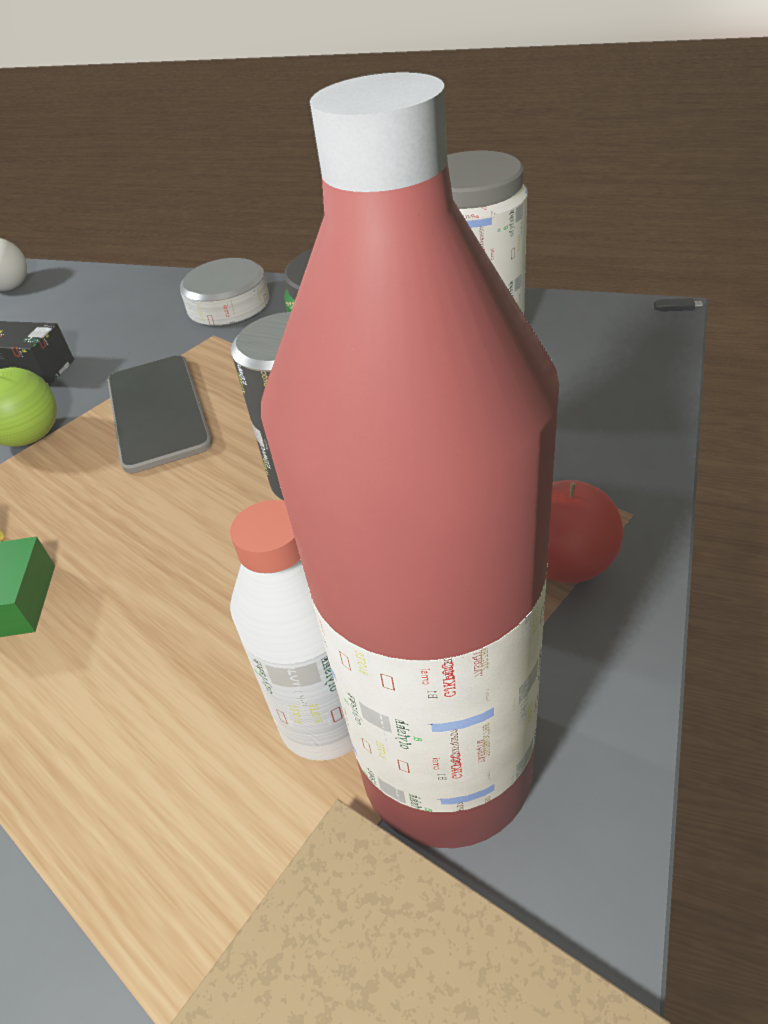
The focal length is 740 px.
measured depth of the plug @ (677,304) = 65.7 cm
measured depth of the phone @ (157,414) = 61.9 cm
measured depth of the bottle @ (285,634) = 31.3 cm
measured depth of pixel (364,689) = 26.7 cm
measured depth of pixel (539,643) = 27.9 cm
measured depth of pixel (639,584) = 44.7 cm
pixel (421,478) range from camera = 18.6 cm
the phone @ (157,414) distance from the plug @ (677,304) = 46.5 cm
